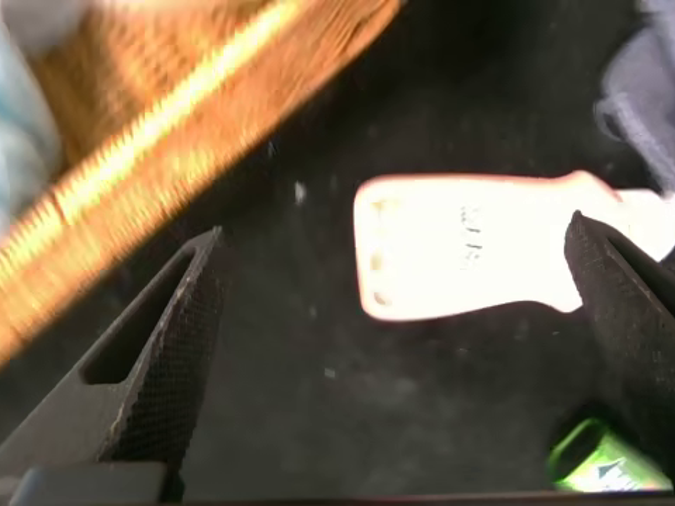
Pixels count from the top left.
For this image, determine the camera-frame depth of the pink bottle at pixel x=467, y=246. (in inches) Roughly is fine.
Approximately 6 inches.
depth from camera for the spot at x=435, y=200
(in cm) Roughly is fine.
Looks like 16 centimeters.
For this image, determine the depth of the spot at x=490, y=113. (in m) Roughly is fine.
That's 0.18 meters.
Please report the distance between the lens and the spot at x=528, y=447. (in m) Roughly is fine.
Estimated at 0.19 meters.
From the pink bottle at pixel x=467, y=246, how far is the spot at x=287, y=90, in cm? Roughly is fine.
About 9 centimeters.
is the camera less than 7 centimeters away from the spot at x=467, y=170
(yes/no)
no
